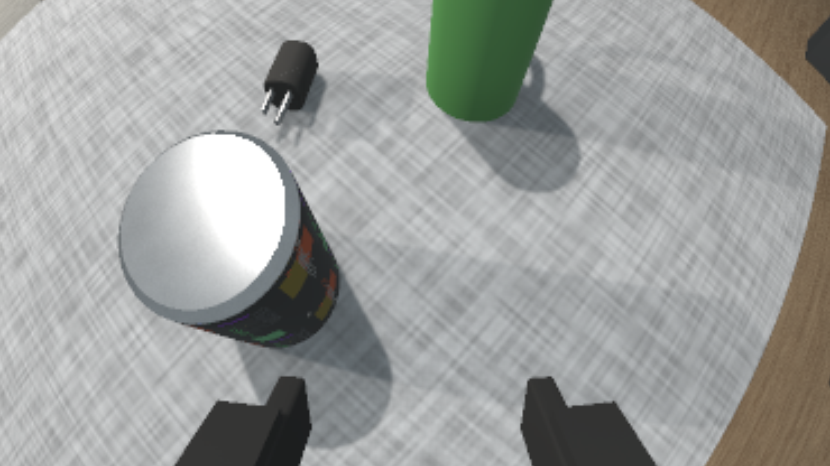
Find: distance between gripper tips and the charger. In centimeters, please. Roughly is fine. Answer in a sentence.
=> Distance from the claw tips to the charger is estimated at 21 centimetres.
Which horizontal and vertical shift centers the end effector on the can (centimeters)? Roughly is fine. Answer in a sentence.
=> In the plane perpendicular to the gripper's axis, the tool must move to align with the can by 6 centimetres left and 5 centimetres up.
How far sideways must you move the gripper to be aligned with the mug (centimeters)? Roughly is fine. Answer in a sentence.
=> The lateral shift required before the jaws line up with the mug is 3 centimetres right.
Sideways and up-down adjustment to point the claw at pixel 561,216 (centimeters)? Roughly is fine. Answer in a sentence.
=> Aiming the tool tip at pixel 561,216 without moving forward requires 9 centimetres right and 3 centimetres up.
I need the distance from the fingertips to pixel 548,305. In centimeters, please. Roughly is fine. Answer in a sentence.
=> Pixel 548,305 lies roughly 14 centimetres from the fingertips.
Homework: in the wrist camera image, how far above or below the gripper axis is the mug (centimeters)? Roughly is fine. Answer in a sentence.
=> The TCP, moving up or down in the tool frame to center on the mug, needs to go 14 centimetres up.
